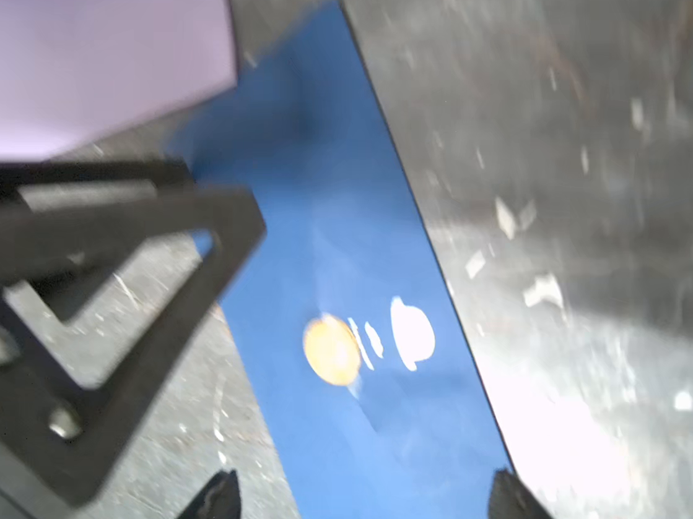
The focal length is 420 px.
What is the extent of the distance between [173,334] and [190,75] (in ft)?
0.405

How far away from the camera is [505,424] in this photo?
0.143 m

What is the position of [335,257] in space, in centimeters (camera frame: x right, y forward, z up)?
(-0.4, 16.4, 0.1)

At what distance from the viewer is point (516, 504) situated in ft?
0.260

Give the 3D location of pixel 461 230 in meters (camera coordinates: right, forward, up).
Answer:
(0.038, 0.137, 0.009)

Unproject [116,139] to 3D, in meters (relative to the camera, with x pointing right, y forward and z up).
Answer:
(-0.115, 0.216, 0.057)

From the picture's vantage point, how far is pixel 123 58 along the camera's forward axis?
0.658 feet

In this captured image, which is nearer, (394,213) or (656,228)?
(656,228)

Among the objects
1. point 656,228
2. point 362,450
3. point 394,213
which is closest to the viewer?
point 656,228

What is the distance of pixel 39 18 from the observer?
0.743ft

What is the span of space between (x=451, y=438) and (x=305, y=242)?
90mm

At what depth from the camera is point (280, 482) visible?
0.207 metres

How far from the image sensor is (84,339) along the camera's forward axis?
10.74 inches

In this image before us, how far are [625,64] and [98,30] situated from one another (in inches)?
8.77

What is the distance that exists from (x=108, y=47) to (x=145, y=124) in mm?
39

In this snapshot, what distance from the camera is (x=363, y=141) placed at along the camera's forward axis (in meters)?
0.148

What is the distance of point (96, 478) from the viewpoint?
0.305ft

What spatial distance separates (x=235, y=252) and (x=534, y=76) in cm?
9.7

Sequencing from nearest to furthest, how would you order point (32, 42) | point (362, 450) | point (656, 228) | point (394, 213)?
point (656, 228) → point (394, 213) → point (362, 450) → point (32, 42)

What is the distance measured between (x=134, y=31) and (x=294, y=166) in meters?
0.102

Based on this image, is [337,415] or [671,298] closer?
[671,298]

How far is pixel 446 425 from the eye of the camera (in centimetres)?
15.4

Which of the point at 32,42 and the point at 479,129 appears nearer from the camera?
the point at 479,129
